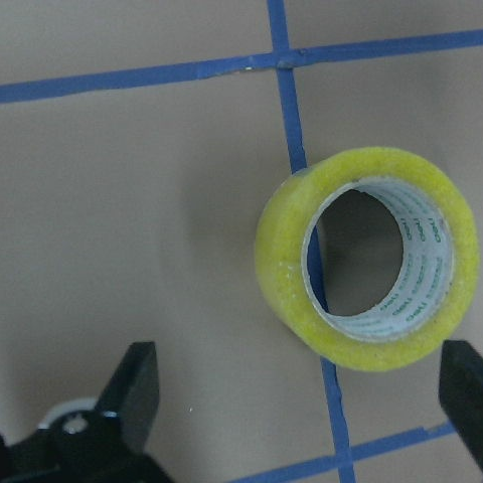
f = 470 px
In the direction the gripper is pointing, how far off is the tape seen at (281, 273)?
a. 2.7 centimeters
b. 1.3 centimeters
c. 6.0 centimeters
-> c
